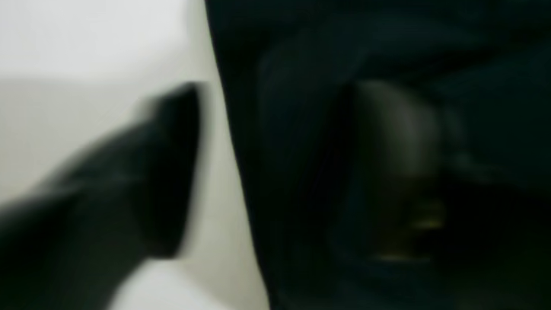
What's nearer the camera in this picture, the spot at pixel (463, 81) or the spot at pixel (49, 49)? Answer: The spot at pixel (463, 81).
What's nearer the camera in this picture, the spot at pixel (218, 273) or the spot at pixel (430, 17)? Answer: The spot at pixel (430, 17).
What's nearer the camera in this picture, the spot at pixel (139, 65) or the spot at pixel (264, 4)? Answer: The spot at pixel (264, 4).
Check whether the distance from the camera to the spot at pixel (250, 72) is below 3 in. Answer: No.
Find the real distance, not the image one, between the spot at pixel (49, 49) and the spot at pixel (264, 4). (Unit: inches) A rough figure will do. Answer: 4 in.
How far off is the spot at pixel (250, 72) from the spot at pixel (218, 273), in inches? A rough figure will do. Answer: 4 in.
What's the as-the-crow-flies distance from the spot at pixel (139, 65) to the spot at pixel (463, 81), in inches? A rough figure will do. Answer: 5 in.
